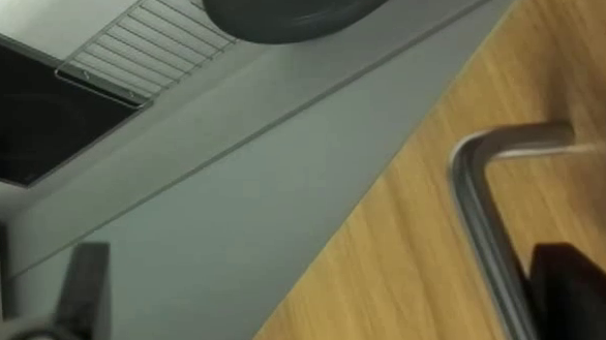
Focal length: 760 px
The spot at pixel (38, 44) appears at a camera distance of 36.1 inches.
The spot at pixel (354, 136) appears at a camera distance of 38.6 inches.
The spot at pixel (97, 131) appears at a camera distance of 44.2 inches.
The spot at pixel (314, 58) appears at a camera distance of 40.6 inches.
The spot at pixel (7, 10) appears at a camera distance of 33.4 inches.
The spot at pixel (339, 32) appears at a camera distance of 40.0 inches.
